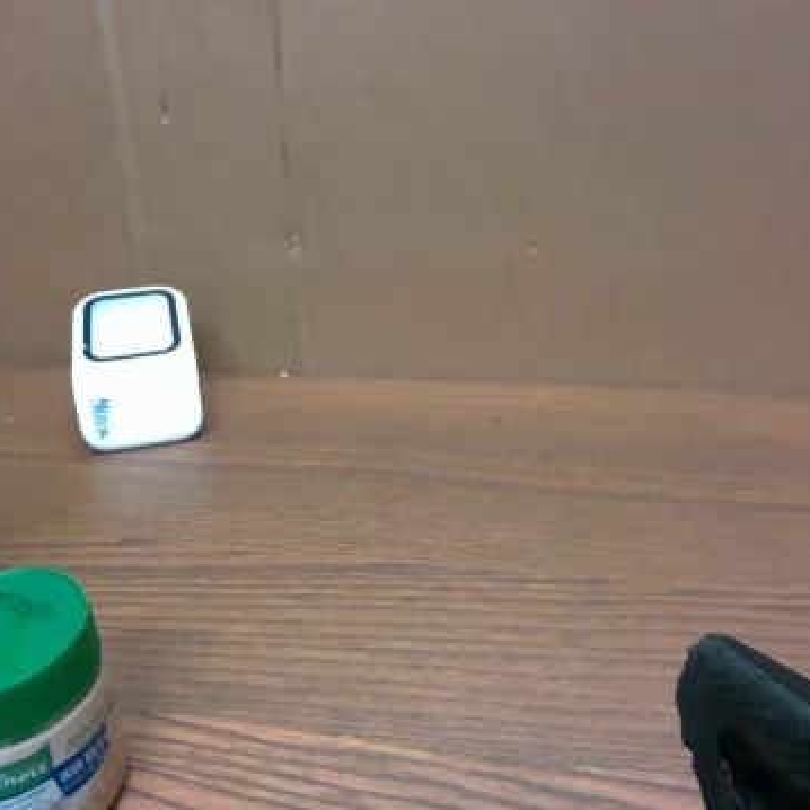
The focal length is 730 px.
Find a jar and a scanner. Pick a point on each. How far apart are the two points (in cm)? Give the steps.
Jar: at (19, 684), depth ≈ 23.3 cm
Scanner: at (138, 371), depth ≈ 53.3 cm
Offset in the image plane ≈ 12.0 cm
Depth offset = 53.3 − 23.3 = 30.0 cm
Straight-line distance = √(offset in the image plane² + depth offset²) = √(12.0² + 30.0²) = 32.3 cm
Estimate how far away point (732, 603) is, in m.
0.368
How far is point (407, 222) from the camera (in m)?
0.589
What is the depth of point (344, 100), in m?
0.561
